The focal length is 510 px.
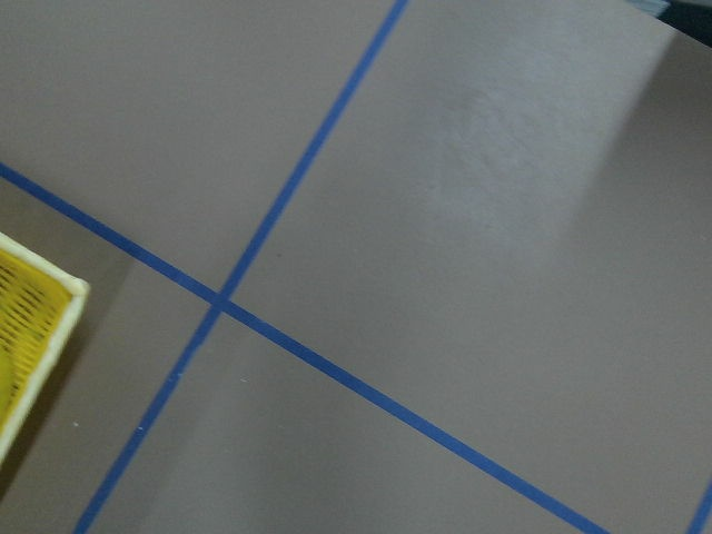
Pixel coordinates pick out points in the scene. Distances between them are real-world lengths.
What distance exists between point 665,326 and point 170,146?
432 millimetres

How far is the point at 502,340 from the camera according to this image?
0.41 metres

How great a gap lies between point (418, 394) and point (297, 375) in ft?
0.32

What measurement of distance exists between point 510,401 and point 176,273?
28.5 centimetres

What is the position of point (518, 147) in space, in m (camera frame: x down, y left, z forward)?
(-0.099, -0.137, 0.431)

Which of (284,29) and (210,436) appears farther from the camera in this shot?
(284,29)

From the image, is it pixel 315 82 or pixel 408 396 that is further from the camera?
pixel 315 82

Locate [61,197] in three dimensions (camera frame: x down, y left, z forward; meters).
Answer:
(-0.056, 0.243, 0.422)

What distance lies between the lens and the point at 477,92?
17.16 inches

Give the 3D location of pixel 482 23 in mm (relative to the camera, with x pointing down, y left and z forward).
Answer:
(-209, -109, 443)

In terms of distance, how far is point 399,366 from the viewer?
0.41 m

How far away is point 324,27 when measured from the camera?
0.44m

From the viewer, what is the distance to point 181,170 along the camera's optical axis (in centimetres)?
42.6

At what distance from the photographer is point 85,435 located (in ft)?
1.28

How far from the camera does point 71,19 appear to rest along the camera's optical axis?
44.1 centimetres

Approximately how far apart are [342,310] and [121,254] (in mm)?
184

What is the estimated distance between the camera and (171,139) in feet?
1.41

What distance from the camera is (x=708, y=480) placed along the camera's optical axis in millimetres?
400

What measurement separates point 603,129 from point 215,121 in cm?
32.7

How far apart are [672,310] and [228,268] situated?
0.36 meters
